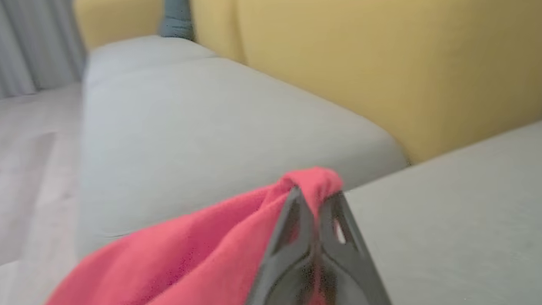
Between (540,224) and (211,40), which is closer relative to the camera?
(540,224)

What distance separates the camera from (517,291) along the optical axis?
266 millimetres

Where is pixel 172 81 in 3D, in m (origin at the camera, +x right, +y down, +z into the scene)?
(-0.300, -0.219, 1.210)

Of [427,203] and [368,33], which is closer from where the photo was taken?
[427,203]

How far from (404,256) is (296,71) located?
87.9cm

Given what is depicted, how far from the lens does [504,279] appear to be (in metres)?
0.279

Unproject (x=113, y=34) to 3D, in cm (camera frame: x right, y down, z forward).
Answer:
(-101.6, -77.1, 257.9)

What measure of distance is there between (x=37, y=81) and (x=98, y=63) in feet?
5.909

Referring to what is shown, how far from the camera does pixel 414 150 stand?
717 mm

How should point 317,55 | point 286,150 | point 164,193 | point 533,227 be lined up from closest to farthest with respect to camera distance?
point 533,227 < point 164,193 < point 286,150 < point 317,55

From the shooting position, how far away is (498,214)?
0.353 m

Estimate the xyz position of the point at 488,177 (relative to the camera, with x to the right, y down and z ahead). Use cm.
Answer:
(26.3, 2.9, 42.5)

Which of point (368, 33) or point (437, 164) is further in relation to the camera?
point (368, 33)

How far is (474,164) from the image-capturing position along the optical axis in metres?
0.463

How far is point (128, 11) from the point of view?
8.307 feet

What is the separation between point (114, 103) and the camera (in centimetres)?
107.6

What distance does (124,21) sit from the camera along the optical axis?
2551 millimetres

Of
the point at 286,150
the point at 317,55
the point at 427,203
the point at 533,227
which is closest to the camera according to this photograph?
the point at 533,227

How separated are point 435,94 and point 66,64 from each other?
341.9 centimetres

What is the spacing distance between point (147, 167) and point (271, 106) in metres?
0.313

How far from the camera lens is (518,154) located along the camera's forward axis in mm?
467

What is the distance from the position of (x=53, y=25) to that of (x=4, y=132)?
130.4 centimetres
